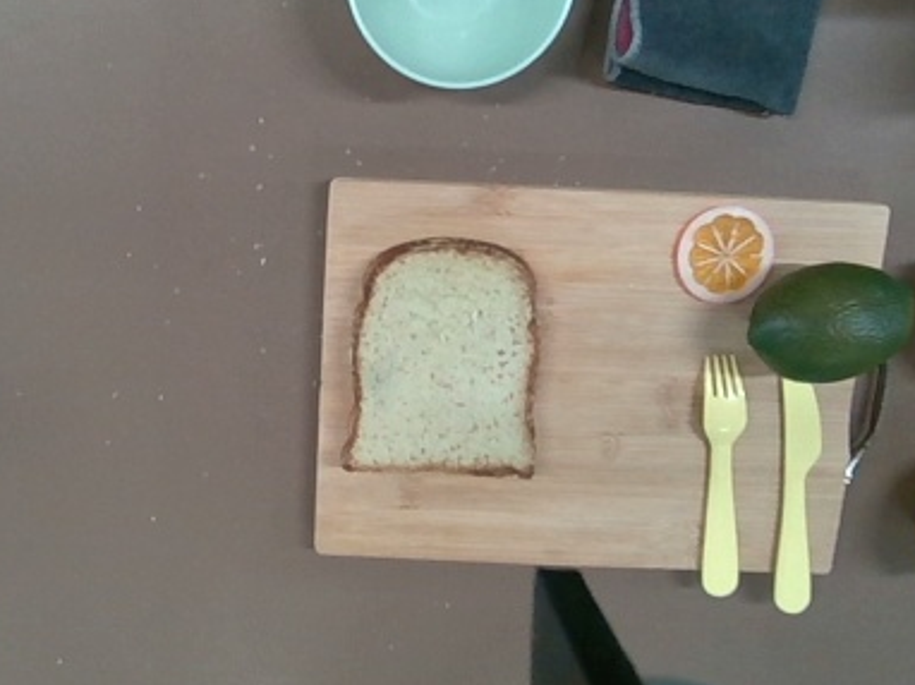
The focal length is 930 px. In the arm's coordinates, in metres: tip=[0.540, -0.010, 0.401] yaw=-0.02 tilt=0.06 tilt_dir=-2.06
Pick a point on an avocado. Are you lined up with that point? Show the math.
Avocado: at (827, 322)
Where the gripper would land: (321, 240)
Gap right in the picture ≈ 0.272 m
Gap up in the picture ≈ -0.036 m
Picture right, in the arm's axes = (cos(yaw), sin(yaw)) = (cos(-0.02), sin(-0.02)) = (1.000, -0.020)
Picture up, in the arm's axes = (-sin(yaw), cos(yaw)) = (0.020, 1.000)
Move = gap right × picture right + gap up × picture up = 0.272 × (1.000, -0.020) + (-0.036) × (0.020, 1.000) = (0.271, -0.041) m
Target = tip + move = (0.540, -0.010) + (0.271, -0.041) = (0.811, -0.051) m
Length of the move = √(0.271² + (-0.041)²) = 0.274 m
Lined up (within 0.02 m)? 0.274 ≥ 0.02, so no
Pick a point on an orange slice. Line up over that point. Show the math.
Orange slice: at (724, 250)
Where the gripper would land: (321, 240)
Gap right in the picture ≈ 0.235 m
Gap up in the picture ≈ -0.004 m
Picture right, in the arm's axes = (cos(yaw), sin(yaw)) = (cos(-0.02), sin(-0.02)) = (1.000, -0.020)
Picture up, in the arm's axes = (-sin(yaw), cos(yaw)) = (0.020, 1.000)
Move = gap right × picture right + gap up × picture up = 0.235 × (1.000, -0.020) + (-0.004) × (0.020, 1.000) = (0.235, -0.009) m
Target = tip + move = (0.540, -0.010) + (0.235, -0.009) = (0.775, -0.019) m
Length of the move = √(0.235² + (-0.009)²) = 0.235 m
Lined up already (within 0.02 m)? 0.235 ≥ 0.02, so no
